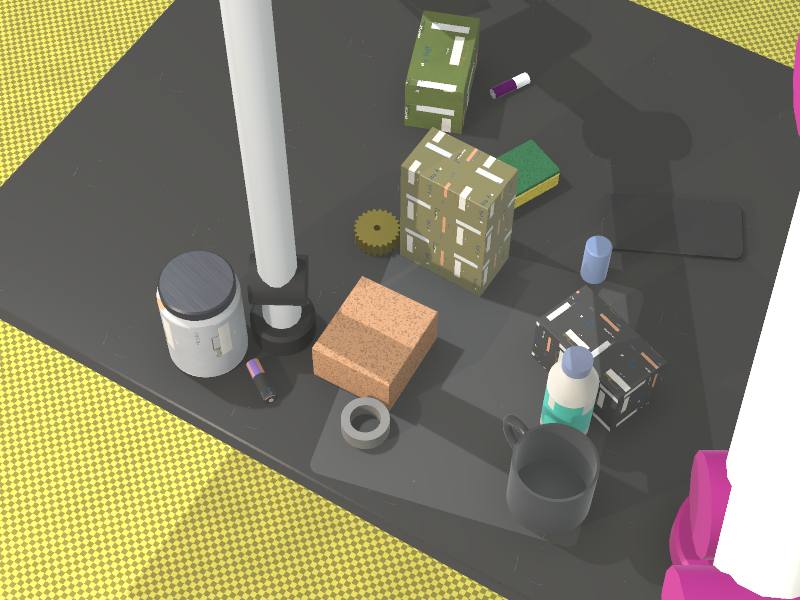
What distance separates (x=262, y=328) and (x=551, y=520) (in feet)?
1.198

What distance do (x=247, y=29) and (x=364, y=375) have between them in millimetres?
457

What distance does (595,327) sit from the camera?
150.7cm

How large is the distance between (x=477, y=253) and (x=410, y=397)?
167 mm

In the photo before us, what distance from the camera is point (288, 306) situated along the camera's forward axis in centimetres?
151.7

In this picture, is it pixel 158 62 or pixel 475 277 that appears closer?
pixel 475 277

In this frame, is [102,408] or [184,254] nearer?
[184,254]

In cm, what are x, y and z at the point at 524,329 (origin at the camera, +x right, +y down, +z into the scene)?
(13.5, 3.2, 159.2)

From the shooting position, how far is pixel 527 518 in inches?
56.92

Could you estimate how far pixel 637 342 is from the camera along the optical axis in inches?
58.97

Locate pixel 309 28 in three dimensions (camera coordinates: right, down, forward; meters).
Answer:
(-0.113, -0.338, 1.831)

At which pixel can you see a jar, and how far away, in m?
(202, 313), 1.454 m

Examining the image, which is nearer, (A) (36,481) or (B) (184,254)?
(B) (184,254)

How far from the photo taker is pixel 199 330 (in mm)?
1472

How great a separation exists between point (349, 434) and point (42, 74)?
1.389m

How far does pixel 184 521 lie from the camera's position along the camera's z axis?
216.3 centimetres

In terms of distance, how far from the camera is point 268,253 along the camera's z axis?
143.0 centimetres

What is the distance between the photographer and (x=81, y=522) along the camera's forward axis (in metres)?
2.161
